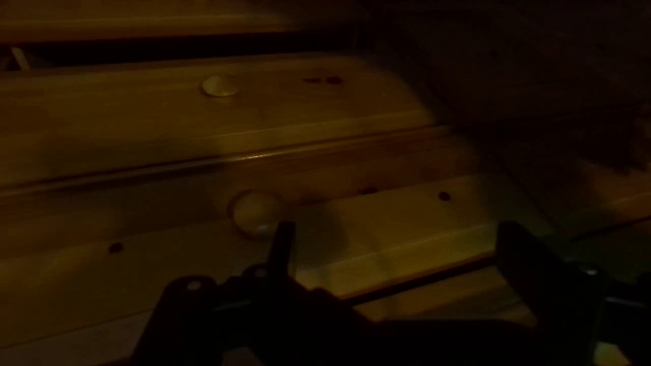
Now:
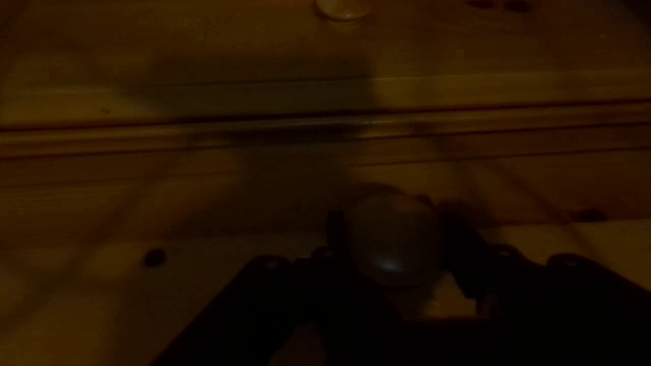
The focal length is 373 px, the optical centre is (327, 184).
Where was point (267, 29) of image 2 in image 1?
[169, 106]
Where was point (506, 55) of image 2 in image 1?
[326, 110]
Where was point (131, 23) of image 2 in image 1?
[63, 109]
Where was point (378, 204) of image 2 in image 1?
[248, 197]
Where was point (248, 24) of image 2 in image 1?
[155, 103]
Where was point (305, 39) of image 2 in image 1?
[197, 110]
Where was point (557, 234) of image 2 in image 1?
[348, 202]
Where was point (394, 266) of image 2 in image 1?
[258, 225]
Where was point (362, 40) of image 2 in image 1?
[236, 108]
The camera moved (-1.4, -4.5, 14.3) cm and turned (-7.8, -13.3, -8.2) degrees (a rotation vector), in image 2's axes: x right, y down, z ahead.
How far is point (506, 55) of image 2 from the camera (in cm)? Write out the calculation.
Same point in image 1: (326, 110)
Lens distortion: small
Without the rotation = (326, 110) rotated by (7.8, 13.3, 8.2) degrees = (431, 59)
Disparity in x = 431 − 506 = -75 px
Pixels from centre = 431 − 327 = 104 px
Depth = (focal length × move right − pixels from centre × move ahead) ÷ disparity = (373 × (-1.4) − 104 × 14.3) ÷ (-75) = (-522.2 − 1487.2) ÷ (-75) = -2009.4 ÷ (-75) = 26.8 cm
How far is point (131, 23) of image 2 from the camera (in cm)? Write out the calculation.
Same point in image 1: (63, 109)
Lens distortion: small
Without the rotation = (63, 109) rotated by (7.8, 13.3, 8.2) degrees = (184, 38)
Disparity in x = 184 − 131 = 53 px
Pixels from centre = 184 − 327 = -143 px
Depth = (focal length × move right − pixels from centre × move ahead) ÷ disparity = (373 × (-1.4) − (-143) × 14.3) ÷ 53 = (-522.2 − (-2044.9)) ÷ 53 = 1522.7 ÷ 53 = 28.7 cm
